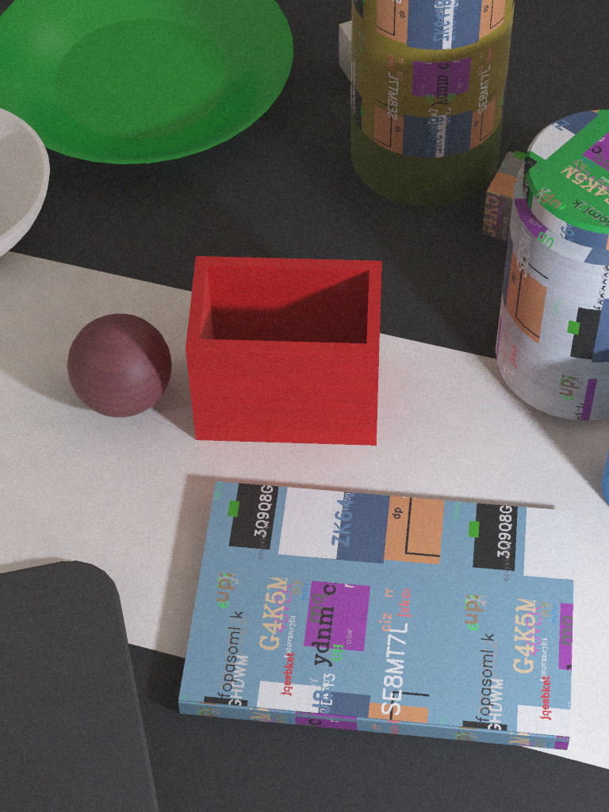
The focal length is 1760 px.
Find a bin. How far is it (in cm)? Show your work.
Location: (284, 372)
Edges: (185, 347), (378, 353)
Size in pixels = sqrt((378 - 185)^2 + (353 - 347)^2) = 193 px
Actual size: about 9.4 cm
Depth = focal length * actual size / size in pixels = 1760 * 9.4 / 193 = 85.7 cm
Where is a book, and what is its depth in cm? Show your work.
Location: (384, 615)
Edges: (197, 595), (572, 630)
Size in pixels = sqrt((572 - 197)^2 + (630 - 595)^2) = 377 px
Actual size: about 18.1 cm
Depth = focal length * actual size / size in pixels = 1760 * 18.1 / 377 = 84.5 cm
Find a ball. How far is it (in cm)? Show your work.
Location: (119, 365)
Edges: (82, 328), (156, 402)
Size in pixels = sqrt((156 - 82)^2 + (402 - 328)^2) = 105 px
Actual size: about 5.4 cm
Depth = focal length * actual size / size in pixels = 1760 * 5.4 / 105 = 90.5 cm
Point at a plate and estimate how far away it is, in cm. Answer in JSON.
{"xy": [141, 73], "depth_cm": 108.5}
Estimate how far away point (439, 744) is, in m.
0.819
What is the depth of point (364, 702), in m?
0.818
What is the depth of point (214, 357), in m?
0.866
